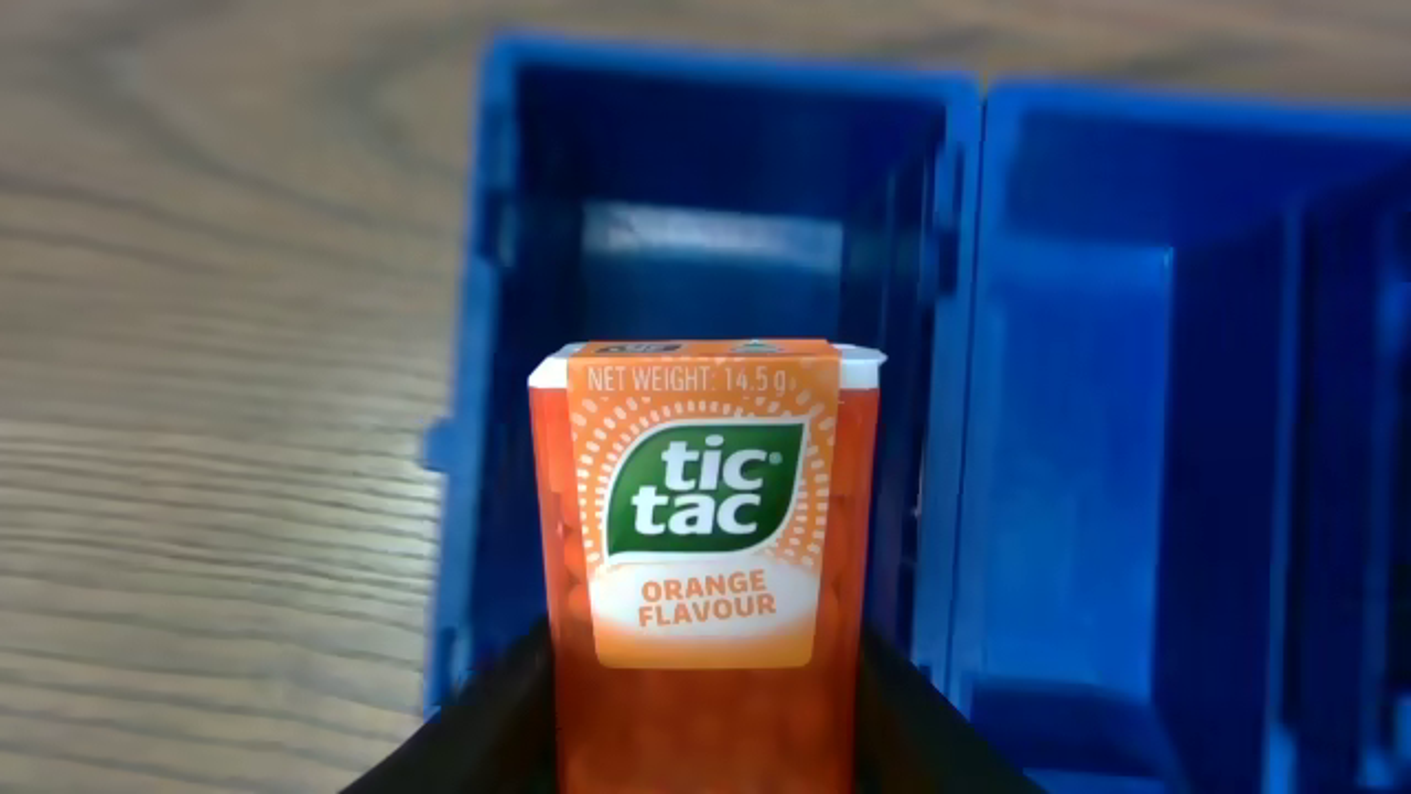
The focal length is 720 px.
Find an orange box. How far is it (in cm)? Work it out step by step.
Position in the image: (702, 437)
Edges: (545, 566), (863, 566)
Size in the image = 863 - 545 = 318 px
Actual size ~ 3.5 cm
Depth = focal length * actual size / size in the image = 720 * 3.5 / 318 = 7.9 cm
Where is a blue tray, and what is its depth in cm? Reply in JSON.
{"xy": [1129, 301], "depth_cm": 22.6}
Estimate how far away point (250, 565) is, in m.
0.218
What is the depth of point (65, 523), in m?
0.217
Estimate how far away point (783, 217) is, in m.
0.223
